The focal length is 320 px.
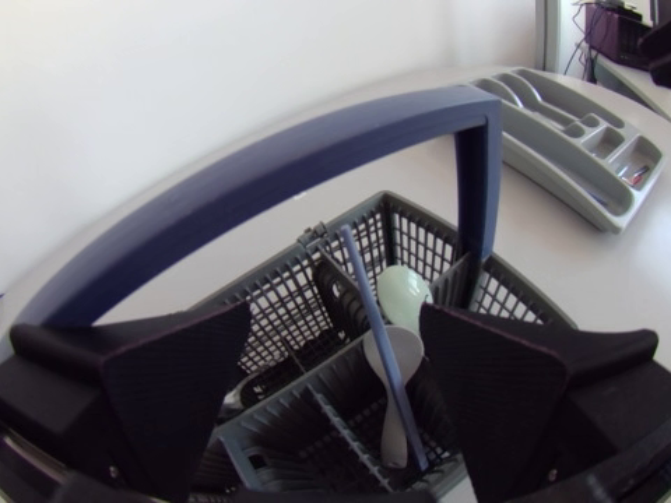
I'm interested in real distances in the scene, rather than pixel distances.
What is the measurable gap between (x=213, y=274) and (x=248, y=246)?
0.179ft

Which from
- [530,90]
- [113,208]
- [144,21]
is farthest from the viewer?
[113,208]

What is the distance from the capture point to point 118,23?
338 mm

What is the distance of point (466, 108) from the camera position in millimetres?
84

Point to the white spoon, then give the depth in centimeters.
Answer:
(400, 298), 13.8 centimeters

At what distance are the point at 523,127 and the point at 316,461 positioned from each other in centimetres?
47.4

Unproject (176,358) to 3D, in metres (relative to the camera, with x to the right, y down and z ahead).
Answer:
(-0.034, 0.024, 0.060)

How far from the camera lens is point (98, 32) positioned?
32.7 cm

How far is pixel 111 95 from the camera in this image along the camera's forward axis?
41.1cm

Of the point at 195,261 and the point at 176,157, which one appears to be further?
the point at 176,157

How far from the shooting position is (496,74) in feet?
1.545

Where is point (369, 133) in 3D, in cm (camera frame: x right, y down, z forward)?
(0.8, -2.8, 7.1)

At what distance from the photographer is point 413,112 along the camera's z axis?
0.076m

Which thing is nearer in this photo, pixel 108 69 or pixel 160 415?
pixel 160 415

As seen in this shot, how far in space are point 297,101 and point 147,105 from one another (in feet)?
1.020

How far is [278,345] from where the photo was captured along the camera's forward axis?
0.710ft

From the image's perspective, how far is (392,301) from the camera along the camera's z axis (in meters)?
0.139

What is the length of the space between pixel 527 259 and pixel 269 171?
298 millimetres
